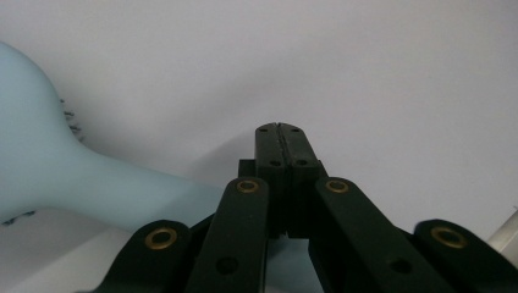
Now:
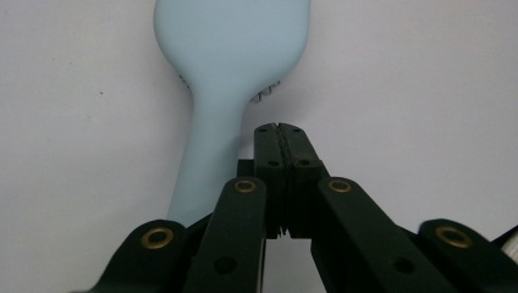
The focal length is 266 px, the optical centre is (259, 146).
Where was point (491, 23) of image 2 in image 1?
[382, 40]
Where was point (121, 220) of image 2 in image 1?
out of view
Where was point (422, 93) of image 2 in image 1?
hidden
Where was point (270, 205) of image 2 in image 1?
on the gripper
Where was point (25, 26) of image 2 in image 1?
out of view
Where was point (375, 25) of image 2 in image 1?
[229, 70]
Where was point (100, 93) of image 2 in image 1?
out of view
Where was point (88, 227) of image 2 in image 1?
out of view
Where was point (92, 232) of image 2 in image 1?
out of view
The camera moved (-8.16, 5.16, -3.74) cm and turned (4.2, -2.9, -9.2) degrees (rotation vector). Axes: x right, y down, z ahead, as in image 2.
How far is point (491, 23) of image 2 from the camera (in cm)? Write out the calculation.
Same point in image 1: (382, 40)
Lens distortion: small
With the camera's turn undone = (382, 40) rotated by (-4.2, 2.9, 9.2) degrees = (410, 81)
Parallax in x = 410 - 491 = -81 px
Pixels from centre = 410 - 259 = 151 px
Depth = (focal length * move right - pixels from centre * move ahead) / parallax = (266 * (-8.16) - 151 * (-3.74)) / (-81) = (-2170.56 - (-564.74)) / (-81) = -1605.82 / (-81) = 19.8 cm
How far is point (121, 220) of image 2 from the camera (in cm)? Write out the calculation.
Same point in image 1: out of view, so can't triangulate
Depth by eye ≈ 11.6 cm
